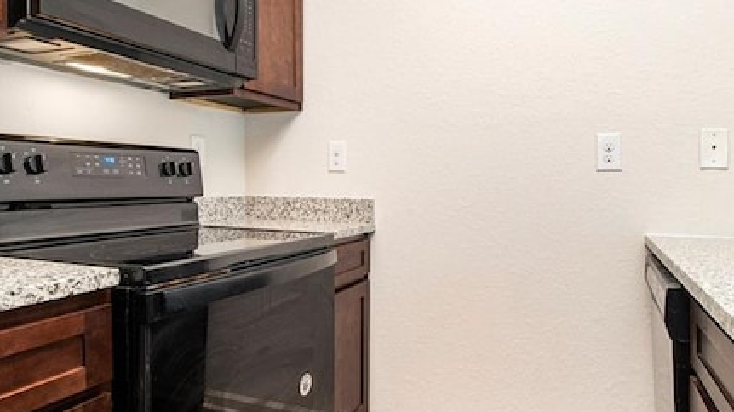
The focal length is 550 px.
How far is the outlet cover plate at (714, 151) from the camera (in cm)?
168.9
